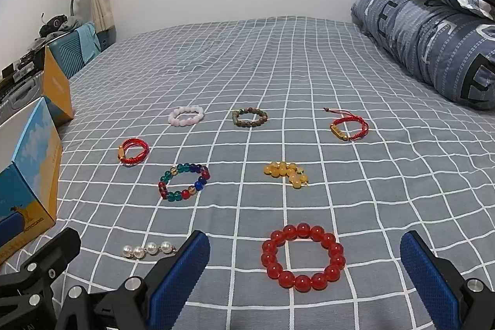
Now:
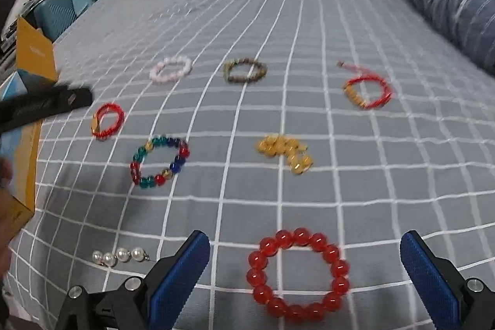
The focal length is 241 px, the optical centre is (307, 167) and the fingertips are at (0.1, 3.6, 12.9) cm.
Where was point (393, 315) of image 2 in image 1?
[385, 283]
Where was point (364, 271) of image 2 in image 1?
[357, 252]
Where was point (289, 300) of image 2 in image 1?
[297, 274]
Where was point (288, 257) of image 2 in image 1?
[294, 245]
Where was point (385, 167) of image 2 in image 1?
[367, 180]
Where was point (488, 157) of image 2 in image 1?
[457, 166]
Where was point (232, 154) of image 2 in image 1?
[245, 176]
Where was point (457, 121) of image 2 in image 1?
[427, 143]
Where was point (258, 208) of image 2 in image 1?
[268, 212]
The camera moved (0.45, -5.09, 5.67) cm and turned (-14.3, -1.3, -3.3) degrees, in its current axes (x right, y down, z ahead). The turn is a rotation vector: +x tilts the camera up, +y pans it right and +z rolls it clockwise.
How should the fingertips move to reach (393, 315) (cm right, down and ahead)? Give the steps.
Match in image 1: (385, 283)
Lens distortion: too large to triangulate
Depth ≈ 14.1 cm
Right of the camera ≈ 6.2 cm
Down from the camera ≈ 10.6 cm
From the fingertips = (right, down, depth) − fingertips = (6.2, 10.6, 14.1) − (0.1, 3.6, 12.9) = (6.1, 7.0, 1.2) cm
If I closed now, would that point be between the fingertips? no
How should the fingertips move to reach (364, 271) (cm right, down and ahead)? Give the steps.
Match in image 1: (357, 252)
Lens distortion: noticeable, but triangulation still works here
With the camera's turn undone = (357, 252) rotated by (14.3, 1.3, 3.3) degrees = (357, 192)
Disparity in y = 192 − 271 = -79 px
Pixels from centre = 192 − 167 = 25 px
Depth = (focal length × move down − pixels from centre × move ahead) ÷ disparity = (241 × (-5.09) − 25 × 5.67) ÷ (-79) = (-1226.69 − 141.75) ÷ (-79) = -1368.44 ÷ (-79) = 17.3 cm
Right of the camera ≈ 4.4 cm
Down from the camera ≈ 8.2 cm
From the fingertips = (right, down, depth) − fingertips = (4.4, 8.2, 17.3) − (0.1, 3.6, 12.9) = (4.3, 4.6, 4.4) cm
If I closed now, would that point be between the fingertips? no
